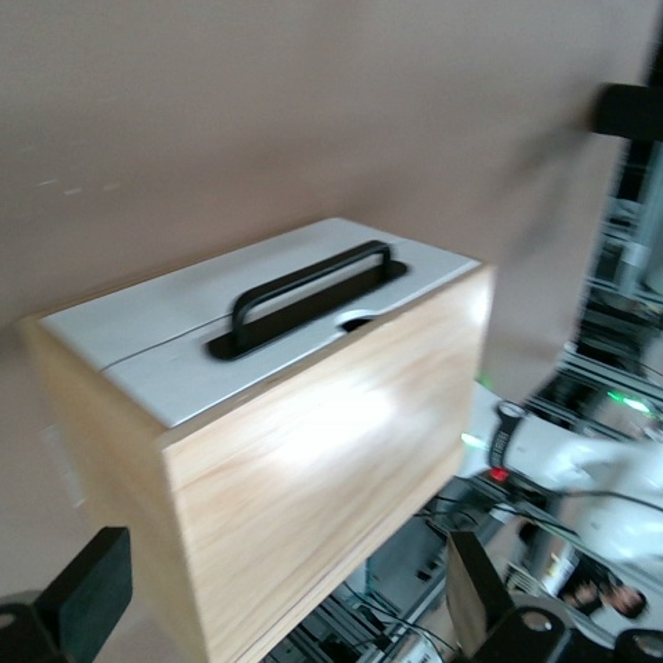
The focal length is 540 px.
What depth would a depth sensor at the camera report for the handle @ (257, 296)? roughly 36.0 cm
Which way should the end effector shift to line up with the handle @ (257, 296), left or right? left
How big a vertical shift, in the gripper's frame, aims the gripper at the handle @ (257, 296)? up 7.2 cm
